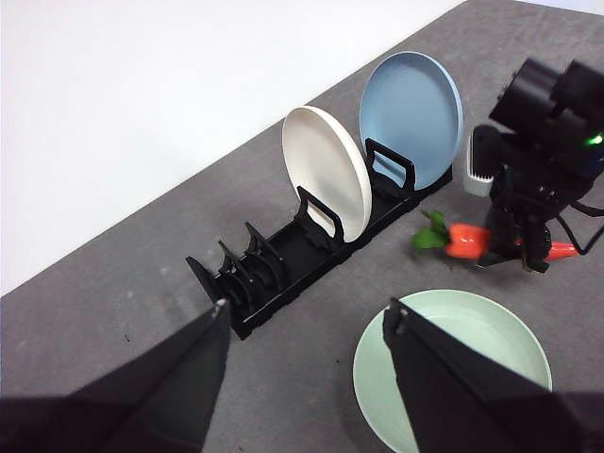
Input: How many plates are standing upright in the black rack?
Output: Two
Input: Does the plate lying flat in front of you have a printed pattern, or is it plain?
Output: It's plain
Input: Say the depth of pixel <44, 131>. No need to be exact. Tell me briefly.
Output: The image puts pixel <44, 131> at a depth of 700 millimeters.
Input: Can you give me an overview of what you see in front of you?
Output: A black rack on a dark grey surface holds a cream plate and a light blue plate. A pale green plate lies flat nearby, next to an orange-red object with a green leafy end. A black robotic device is at the right, and blurry dark gripper fingers are at the bottom.
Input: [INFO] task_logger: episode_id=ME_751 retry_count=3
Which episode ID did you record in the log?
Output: ME_751
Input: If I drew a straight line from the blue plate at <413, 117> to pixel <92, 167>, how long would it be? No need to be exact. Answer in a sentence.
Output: The distance from the blue plate at <413, 117> to pixel <92, 167> is 563 millimeters.
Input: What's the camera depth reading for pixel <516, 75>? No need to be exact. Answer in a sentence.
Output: In this image, the depth of pixel <516, 75> is roughly 369 millimeters.
